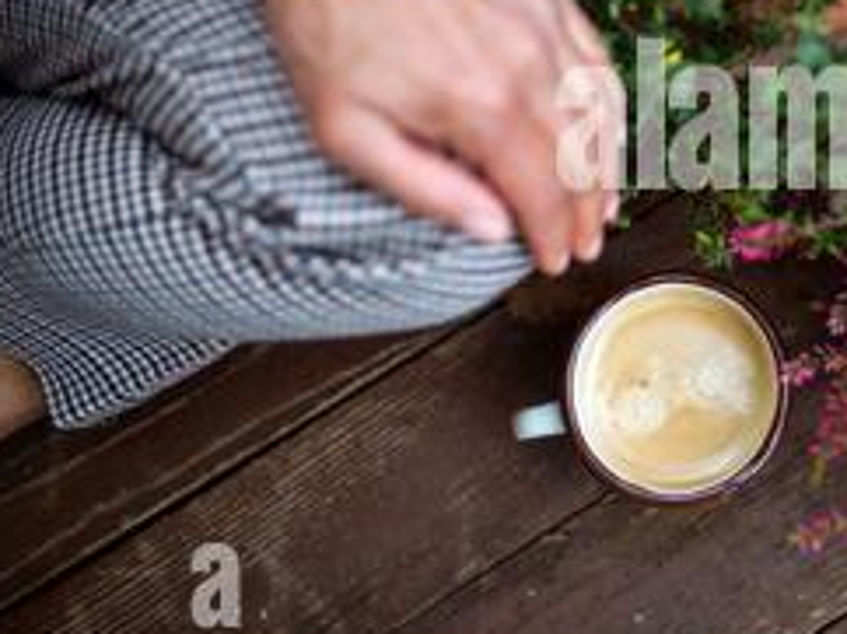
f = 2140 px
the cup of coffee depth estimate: 85.5cm.
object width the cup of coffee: 8.8cm.
